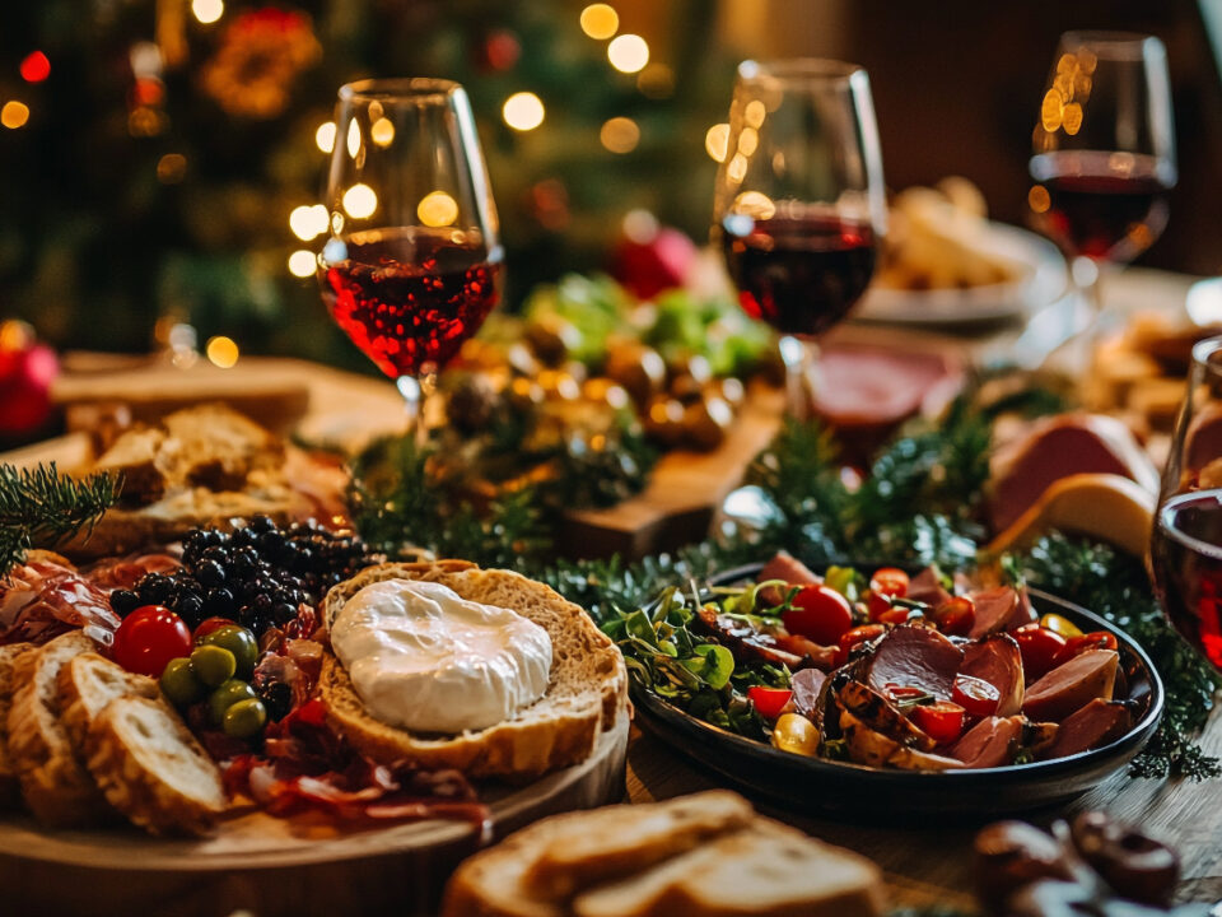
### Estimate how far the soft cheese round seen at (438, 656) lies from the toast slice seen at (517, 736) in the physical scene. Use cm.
Close to 5.0cm.

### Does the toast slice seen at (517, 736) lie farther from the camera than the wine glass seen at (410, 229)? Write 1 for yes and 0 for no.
0

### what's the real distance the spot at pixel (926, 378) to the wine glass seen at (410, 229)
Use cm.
Roughly 46.9cm.

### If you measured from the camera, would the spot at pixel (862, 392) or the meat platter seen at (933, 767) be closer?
The nearer one is the meat platter seen at (933, 767).

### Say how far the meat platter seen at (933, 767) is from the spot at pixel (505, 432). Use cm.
Roughly 42.6cm in a straight line.

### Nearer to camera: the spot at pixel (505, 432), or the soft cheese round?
The soft cheese round sits closer.

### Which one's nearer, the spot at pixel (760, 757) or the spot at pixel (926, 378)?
The spot at pixel (760, 757) is closest.

